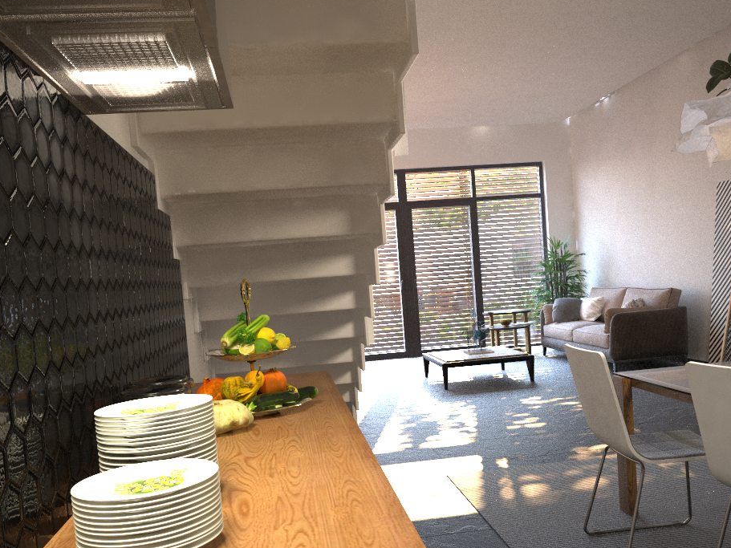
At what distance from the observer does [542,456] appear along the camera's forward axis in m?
4.70

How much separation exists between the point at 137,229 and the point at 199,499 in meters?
1.33

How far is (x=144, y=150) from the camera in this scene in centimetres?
243

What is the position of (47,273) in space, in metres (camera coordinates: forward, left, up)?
(1.31, 0.58, 0.00)

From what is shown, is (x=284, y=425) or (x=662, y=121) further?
(x=662, y=121)

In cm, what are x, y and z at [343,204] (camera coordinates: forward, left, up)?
(304, 9, 29)

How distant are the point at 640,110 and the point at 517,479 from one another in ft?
21.2

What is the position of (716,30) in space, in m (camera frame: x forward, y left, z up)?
(6.99, -3.40, 2.35)

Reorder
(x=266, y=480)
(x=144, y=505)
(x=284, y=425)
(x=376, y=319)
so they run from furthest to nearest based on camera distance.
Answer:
(x=376, y=319)
(x=284, y=425)
(x=266, y=480)
(x=144, y=505)

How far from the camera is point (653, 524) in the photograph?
130 inches

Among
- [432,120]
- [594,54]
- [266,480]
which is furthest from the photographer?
[432,120]

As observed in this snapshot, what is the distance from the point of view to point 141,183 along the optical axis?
2.34 metres

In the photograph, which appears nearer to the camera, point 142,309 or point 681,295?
point 142,309

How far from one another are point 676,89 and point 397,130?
22.9ft

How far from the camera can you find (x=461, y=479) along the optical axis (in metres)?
4.29

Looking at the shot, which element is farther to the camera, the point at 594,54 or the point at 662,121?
the point at 662,121

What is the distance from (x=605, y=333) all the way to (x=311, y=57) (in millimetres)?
6644

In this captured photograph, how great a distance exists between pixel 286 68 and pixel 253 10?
10.3 inches

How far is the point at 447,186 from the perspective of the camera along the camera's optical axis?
36.8ft

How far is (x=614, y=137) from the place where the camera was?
9.84 m

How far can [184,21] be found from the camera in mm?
1160

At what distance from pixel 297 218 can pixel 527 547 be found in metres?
1.80

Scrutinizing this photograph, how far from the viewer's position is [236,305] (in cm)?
356
